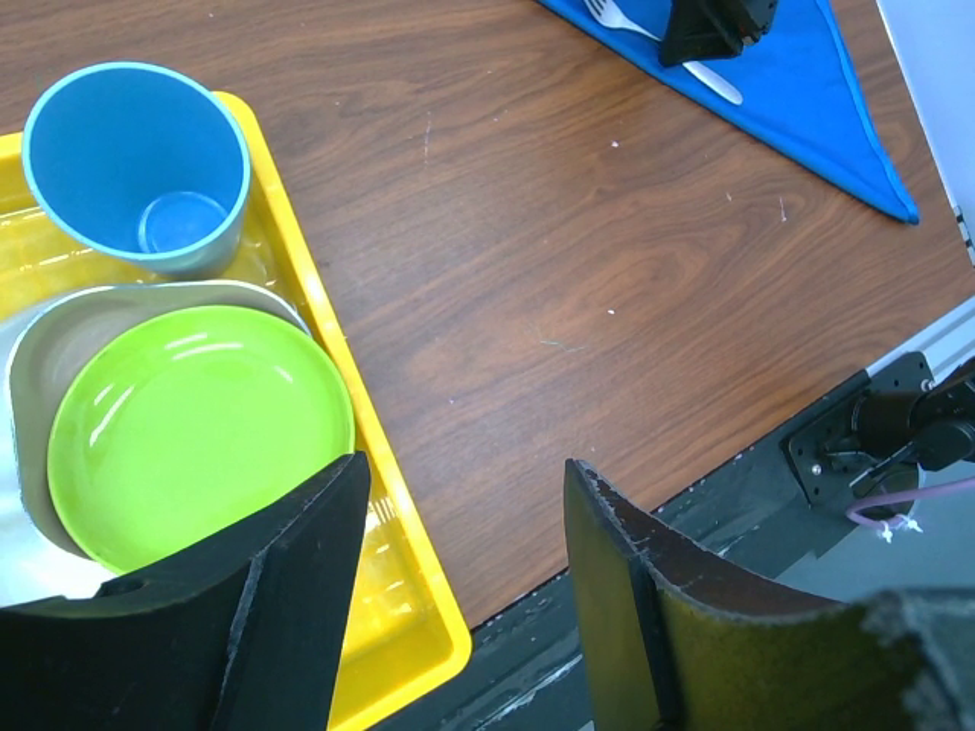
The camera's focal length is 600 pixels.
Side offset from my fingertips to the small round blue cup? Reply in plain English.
Should be 18.9 cm to the left.
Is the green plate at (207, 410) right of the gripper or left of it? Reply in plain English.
Left.
